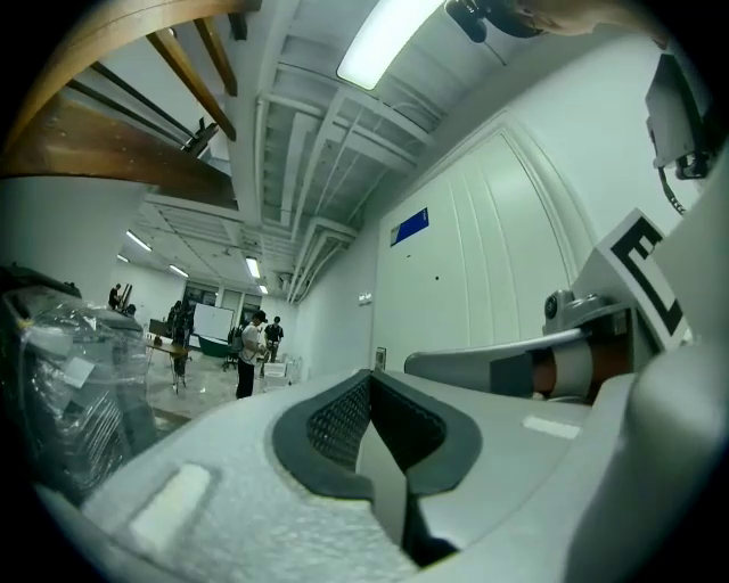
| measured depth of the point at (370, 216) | 153 centimetres |
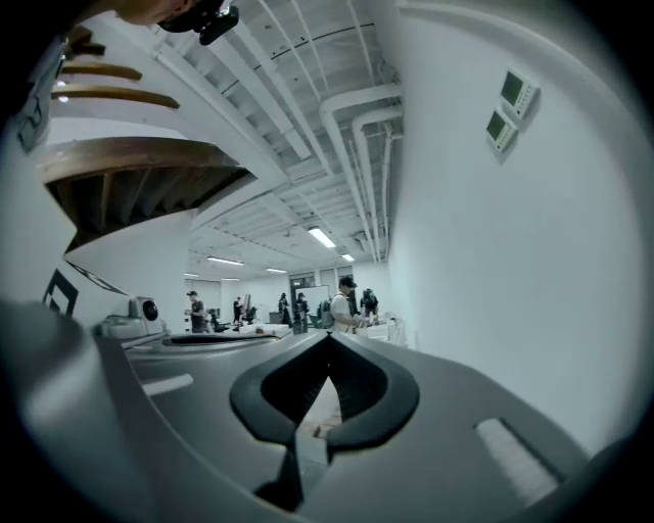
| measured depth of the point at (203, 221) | 181 centimetres |
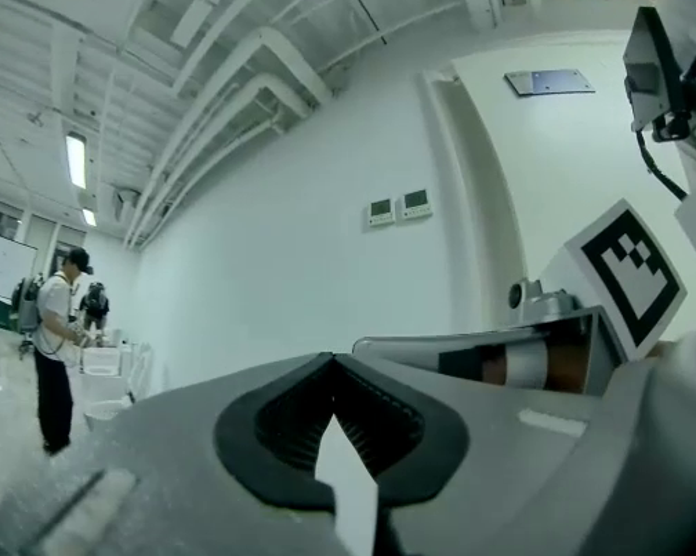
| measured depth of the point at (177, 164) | 124 centimetres |
